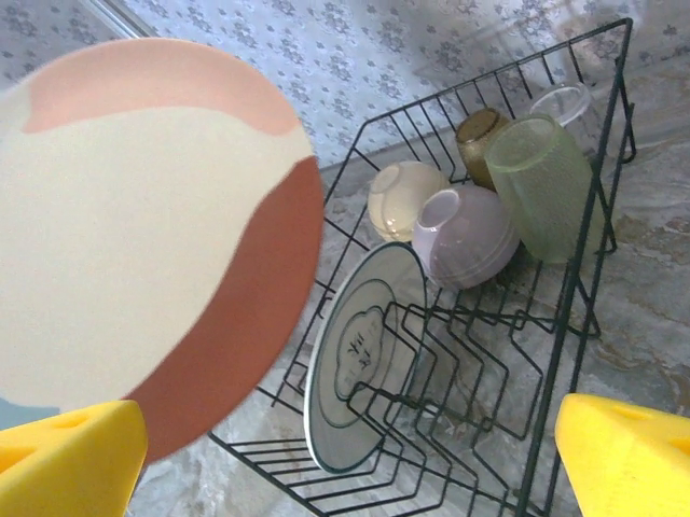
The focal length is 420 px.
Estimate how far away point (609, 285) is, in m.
0.356
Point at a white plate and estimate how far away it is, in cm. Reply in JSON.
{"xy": [356, 350], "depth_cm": 36.3}
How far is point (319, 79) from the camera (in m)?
0.719
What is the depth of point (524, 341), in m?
0.382
